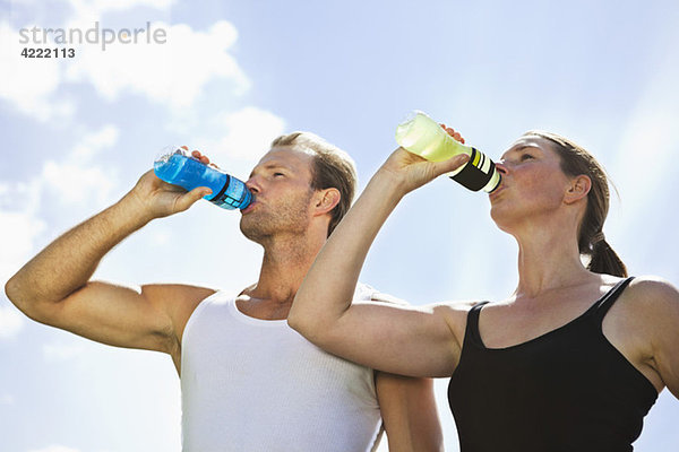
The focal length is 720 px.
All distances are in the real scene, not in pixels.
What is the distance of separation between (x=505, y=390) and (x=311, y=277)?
82cm

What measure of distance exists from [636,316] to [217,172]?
193 cm

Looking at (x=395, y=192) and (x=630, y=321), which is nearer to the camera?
(x=630, y=321)

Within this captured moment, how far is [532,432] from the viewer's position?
233 cm

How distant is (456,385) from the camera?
2.56m

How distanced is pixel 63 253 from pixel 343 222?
1365 mm

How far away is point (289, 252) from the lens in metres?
3.55

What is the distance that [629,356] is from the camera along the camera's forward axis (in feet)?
7.48

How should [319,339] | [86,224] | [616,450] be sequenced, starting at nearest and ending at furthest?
1. [616,450]
2. [319,339]
3. [86,224]

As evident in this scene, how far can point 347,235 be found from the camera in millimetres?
2736

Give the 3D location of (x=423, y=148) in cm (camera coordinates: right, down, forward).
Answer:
(33, -30, 283)

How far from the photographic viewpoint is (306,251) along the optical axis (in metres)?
3.58

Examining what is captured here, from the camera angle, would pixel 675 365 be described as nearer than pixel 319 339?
Yes

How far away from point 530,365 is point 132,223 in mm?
1888

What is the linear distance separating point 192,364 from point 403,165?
1265 mm

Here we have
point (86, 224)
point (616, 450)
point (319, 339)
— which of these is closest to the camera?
point (616, 450)

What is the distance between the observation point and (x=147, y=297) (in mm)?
3436

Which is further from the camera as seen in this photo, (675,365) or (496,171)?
(496,171)

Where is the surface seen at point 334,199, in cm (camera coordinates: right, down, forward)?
(-3, -14, 372)

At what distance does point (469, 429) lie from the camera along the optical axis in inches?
98.6

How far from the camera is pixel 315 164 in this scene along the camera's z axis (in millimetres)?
3764

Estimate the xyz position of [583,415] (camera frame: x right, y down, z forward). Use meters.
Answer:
(0.77, 0.60, 2.27)

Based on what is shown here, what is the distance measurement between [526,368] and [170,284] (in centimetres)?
186
